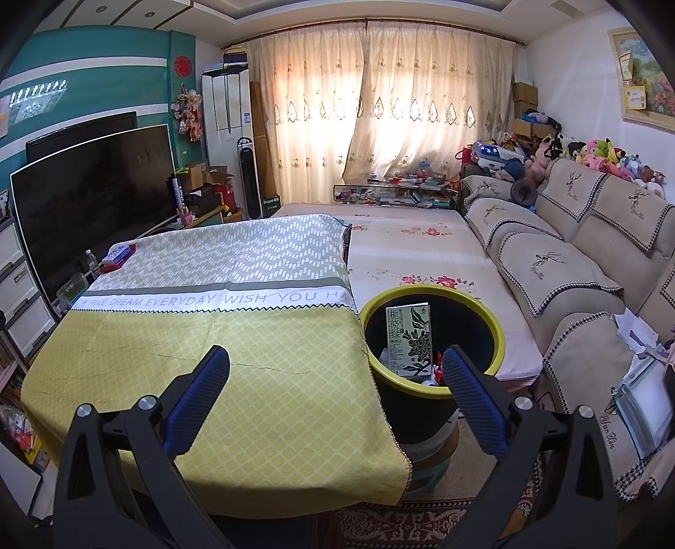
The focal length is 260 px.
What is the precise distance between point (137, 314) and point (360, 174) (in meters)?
2.780

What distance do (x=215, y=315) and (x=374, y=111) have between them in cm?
277.9

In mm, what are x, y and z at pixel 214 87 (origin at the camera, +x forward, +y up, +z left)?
(1901, 1906, 1214)

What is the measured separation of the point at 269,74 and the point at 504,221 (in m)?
2.768

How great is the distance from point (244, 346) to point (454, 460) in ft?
2.859

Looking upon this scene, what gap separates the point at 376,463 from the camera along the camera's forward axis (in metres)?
0.175

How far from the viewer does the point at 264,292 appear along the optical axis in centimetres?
38.1

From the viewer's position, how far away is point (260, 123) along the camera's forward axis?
98.33 inches

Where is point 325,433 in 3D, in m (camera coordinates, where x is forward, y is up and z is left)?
(0.198, -0.137, 0.009)

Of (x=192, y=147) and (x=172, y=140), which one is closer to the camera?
(x=172, y=140)

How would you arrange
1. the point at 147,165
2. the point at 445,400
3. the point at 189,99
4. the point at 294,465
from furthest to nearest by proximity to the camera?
the point at 189,99 → the point at 147,165 → the point at 445,400 → the point at 294,465

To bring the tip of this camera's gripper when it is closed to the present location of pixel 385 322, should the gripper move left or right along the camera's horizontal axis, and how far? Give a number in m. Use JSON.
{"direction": "right", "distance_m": 0.089}

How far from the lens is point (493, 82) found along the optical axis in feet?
5.857

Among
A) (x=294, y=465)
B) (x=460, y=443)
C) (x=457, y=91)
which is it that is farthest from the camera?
(x=457, y=91)

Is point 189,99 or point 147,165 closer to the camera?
point 147,165

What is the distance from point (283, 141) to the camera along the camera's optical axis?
2.665 metres

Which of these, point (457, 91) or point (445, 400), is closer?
point (445, 400)

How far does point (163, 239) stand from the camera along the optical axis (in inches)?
21.70

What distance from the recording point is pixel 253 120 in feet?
7.813

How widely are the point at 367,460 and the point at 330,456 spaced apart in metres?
0.032

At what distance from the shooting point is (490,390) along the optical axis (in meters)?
0.070

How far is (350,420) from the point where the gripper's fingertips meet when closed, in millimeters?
123

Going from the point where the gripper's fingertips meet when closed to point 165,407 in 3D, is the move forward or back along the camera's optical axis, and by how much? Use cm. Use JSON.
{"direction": "back", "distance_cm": 6.7}

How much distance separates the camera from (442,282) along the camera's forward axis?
130.2 centimetres

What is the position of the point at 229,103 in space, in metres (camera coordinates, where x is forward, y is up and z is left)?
(2.064, 1.761, 1.075)

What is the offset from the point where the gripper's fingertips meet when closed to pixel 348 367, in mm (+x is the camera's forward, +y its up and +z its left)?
(131, -59, -13)

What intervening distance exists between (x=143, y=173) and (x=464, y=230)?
2587 millimetres
